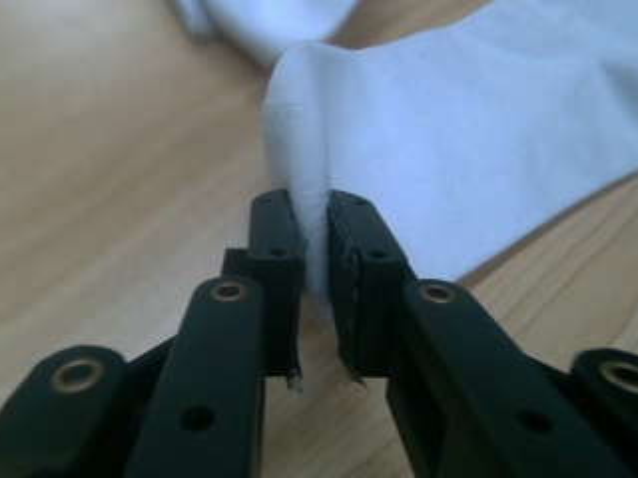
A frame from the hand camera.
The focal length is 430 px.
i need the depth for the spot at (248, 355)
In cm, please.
Depth: 6.0 centimeters.
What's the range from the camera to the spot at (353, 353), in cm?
Its depth is about 8.5 centimeters.
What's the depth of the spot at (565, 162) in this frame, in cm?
14.8 centimeters.
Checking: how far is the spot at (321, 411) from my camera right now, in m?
Around 0.114 meters.
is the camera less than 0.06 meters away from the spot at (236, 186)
no
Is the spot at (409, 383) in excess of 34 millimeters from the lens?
yes
